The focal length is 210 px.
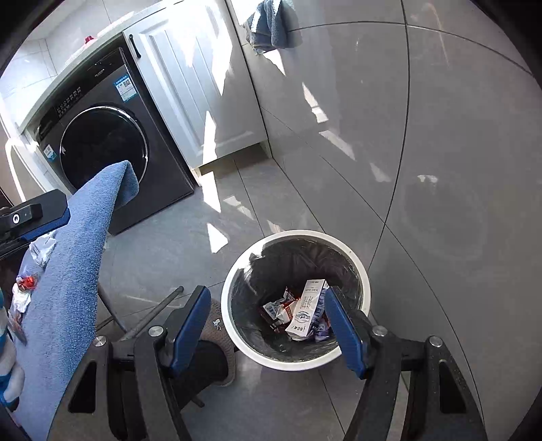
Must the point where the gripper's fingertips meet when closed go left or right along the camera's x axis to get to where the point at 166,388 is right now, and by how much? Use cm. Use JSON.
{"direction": "left", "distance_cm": 3.3}

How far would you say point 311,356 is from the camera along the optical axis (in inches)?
10.88

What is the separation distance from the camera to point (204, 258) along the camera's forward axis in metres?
0.759

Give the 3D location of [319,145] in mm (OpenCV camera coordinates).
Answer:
(119, -210, 440)

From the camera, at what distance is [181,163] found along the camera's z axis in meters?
0.895

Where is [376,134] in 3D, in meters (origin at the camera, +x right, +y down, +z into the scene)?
(0.150, -0.141, 0.234)

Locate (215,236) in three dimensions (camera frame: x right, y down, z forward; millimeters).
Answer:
(-206, 1, 807)

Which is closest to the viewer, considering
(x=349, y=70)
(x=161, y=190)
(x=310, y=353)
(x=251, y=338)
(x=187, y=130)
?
(x=349, y=70)

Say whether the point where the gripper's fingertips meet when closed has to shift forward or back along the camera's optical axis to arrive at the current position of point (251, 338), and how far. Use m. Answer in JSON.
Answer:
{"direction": "forward", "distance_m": 0.195}

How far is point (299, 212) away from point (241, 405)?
68.1 cm

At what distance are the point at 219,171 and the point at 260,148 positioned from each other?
27.7 centimetres

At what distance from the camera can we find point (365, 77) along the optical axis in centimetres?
18.5

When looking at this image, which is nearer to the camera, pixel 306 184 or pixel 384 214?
pixel 384 214

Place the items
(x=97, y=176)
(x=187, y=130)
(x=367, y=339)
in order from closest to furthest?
(x=367, y=339) → (x=97, y=176) → (x=187, y=130)

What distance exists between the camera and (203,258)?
0.758 meters

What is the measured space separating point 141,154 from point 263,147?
0.630m

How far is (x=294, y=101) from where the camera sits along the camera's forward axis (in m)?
0.439

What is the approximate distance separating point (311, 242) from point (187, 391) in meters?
0.403

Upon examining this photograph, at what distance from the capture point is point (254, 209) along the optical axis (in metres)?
0.848

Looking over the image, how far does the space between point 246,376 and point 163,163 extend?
894mm

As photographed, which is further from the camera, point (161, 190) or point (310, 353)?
point (161, 190)

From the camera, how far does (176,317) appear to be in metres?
0.082

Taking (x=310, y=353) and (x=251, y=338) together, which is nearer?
(x=310, y=353)

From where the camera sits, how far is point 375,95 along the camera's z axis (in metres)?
0.189

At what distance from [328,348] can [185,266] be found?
2.081 ft

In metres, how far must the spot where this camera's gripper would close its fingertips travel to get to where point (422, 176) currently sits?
0.215

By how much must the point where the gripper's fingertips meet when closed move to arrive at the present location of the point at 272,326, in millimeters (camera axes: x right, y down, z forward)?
(9, 170, 316)
